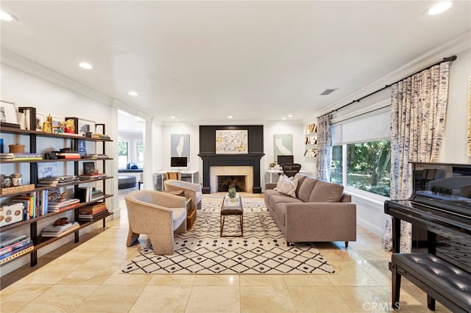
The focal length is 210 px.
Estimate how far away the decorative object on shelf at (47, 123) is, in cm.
279.6
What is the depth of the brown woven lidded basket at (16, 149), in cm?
241.2
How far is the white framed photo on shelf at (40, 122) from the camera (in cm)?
280.3
